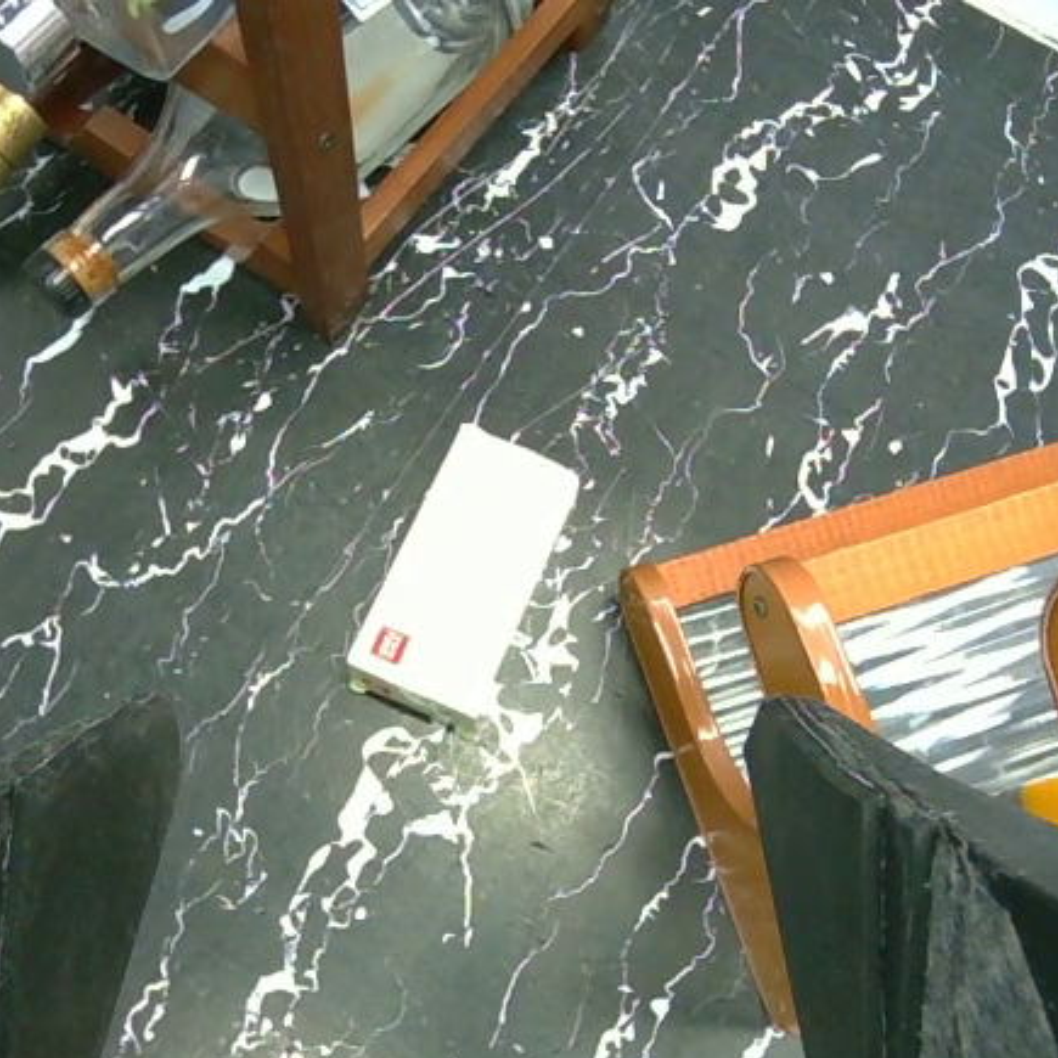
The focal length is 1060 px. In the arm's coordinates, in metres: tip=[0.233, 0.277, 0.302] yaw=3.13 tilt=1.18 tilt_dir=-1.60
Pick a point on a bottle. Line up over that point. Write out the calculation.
Bottle: at (144, 224)
Going straight down, the gripper lands at: (465, 853)
Offset right in the picture ≈ -0.132 m
Offset up in the picture ≈ 0.246 m
Picture right, in the arm's axes = (cos(yaw), sin(yaw)) = (cos(3.13), sin(3.13)) = (-1.000, 0.012)
Picture up, in the arm's axes = (-sin(yaw), cos(yaw)) = (-0.012, -1.000)
Move = offset right × picture right + offset up × picture up = -0.132 × (-1.000, 0.012) + 0.246 × (-0.012, -1.000) = (0.129, -0.248) m
Goal = tip + move = (0.233, 0.277) + (0.129, -0.248) = (0.362, 0.029) m
Length of the move = √(0.129² + (-0.248)²) = 0.280 m
Lined up before the move (within 0.02 m)? 0.280 ≥ 0.02, so no
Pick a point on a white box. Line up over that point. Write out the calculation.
White box: at (494, 509)
Going straight down, the gripper lands at: (465, 853)
Offset right in the picture ≈ 0.011 m
Offset up in the picture ≈ 0.131 m
Picture right, in the arm's axes = (cos(yaw), sin(yaw)) = (cos(3.13), sin(3.13)) = (-1.000, 0.012)
Picture up, in the arm's axes = (-sin(yaw), cos(yaw)) = (-0.012, -1.000)
Move = offset right × picture right + offset up × picture up = 0.011 × (-1.000, 0.012) + 0.131 × (-0.012, -1.000) = (-0.013, -0.131) m
Goal = tip + move = (0.233, 0.277) + (-0.013, -0.131) = (0.220, 0.146) m
Length of the move = √((-0.013)² + (-0.131)²) = 0.132 m
Lined up before the move (within 0.02 m)? 0.132 ≥ 0.02, so no
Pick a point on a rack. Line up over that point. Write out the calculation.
Rack: at (266, 71)
Going straight down, the gripper lands at: (465, 853)
Offset right in the picture ≈ -0.063 m
Offset up in the picture ≈ 0.223 m
Picture right, in the arm's axes = (cos(yaw), sin(yaw)) = (cos(3.13), sin(3.13)) = (-1.000, 0.012)
Picture up, in the arm's axes = (-sin(yaw), cos(yaw)) = (-0.012, -1.000)
Move = offset right × picture right + offset up × picture up = -0.063 × (-1.000, 0.012) + 0.223 × (-0.012, -1.000) = (0.060, -0.224) m
Goal = tip + move = (0.233, 0.277) + (0.060, -0.224) = (0.293, 0.053) m
Length of the move = √(0.060² + (-0.224)²) = 0.232 m
Lined up before the move (within 0.02 m)? 0.232 ≥ 0.02, so no
